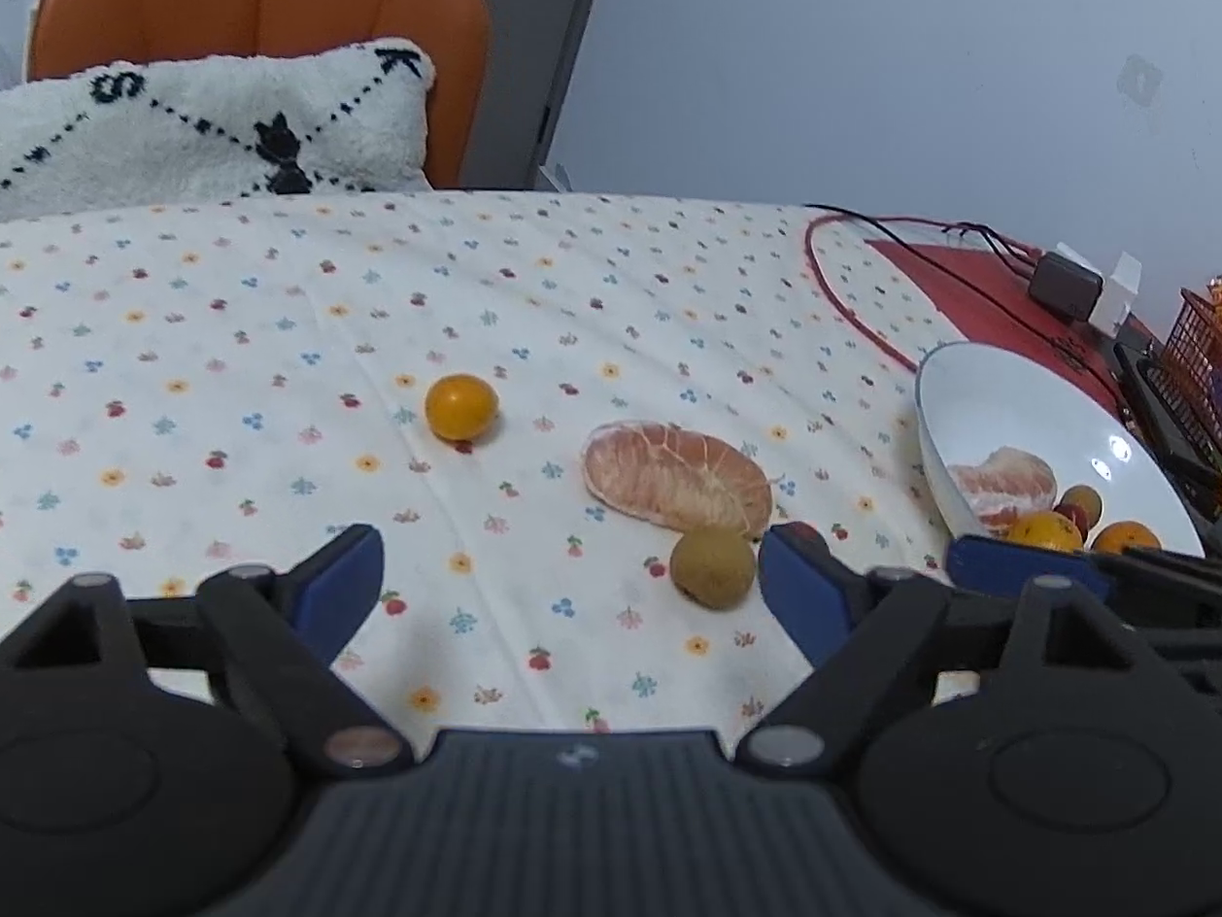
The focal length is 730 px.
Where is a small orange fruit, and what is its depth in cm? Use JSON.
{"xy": [462, 405], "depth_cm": 25.0}
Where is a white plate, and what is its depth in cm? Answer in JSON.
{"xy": [980, 396], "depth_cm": 34.7}
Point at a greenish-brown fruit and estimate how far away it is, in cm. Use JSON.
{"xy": [710, 559], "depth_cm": 22.3}
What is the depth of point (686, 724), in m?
0.193
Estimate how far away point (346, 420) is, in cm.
25.2
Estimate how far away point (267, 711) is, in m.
0.066
